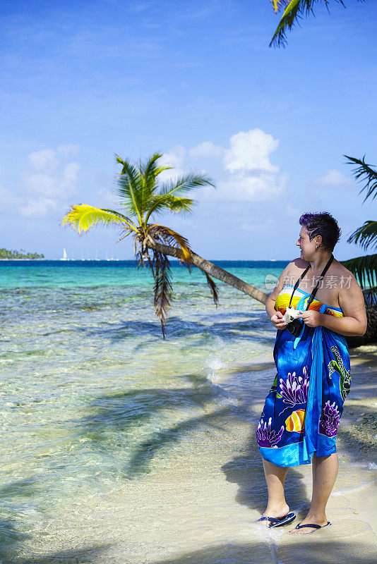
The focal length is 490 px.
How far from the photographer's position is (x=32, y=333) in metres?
13.6

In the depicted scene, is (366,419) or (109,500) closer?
(109,500)

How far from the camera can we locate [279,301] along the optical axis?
265 cm

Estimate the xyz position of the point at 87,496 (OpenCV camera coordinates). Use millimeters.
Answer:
(-800, 1697, 3877)

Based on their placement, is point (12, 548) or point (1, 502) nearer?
point (12, 548)

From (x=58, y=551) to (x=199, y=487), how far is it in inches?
48.4

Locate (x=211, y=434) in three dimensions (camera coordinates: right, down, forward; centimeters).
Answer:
(25, 166, 532)

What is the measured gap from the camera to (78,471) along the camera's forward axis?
14.4ft

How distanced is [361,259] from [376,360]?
2053 mm

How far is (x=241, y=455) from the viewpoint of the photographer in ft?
15.0

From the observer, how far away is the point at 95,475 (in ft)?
14.1

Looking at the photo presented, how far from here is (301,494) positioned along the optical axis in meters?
3.46

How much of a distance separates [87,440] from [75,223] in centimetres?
595

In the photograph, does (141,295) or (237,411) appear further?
(141,295)

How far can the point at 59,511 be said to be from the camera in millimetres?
3627

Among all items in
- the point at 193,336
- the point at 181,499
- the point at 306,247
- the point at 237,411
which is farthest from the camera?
the point at 193,336

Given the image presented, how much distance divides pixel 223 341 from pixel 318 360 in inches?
401

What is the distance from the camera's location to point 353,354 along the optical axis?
9.57m

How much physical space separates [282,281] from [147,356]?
26.5ft

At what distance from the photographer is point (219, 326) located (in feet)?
53.2

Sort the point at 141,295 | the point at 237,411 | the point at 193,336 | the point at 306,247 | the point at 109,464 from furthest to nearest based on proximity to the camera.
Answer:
1. the point at 141,295
2. the point at 193,336
3. the point at 237,411
4. the point at 109,464
5. the point at 306,247

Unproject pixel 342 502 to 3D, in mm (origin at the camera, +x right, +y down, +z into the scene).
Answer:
(998, 1434, 3193)

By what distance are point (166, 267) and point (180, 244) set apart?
1181 mm
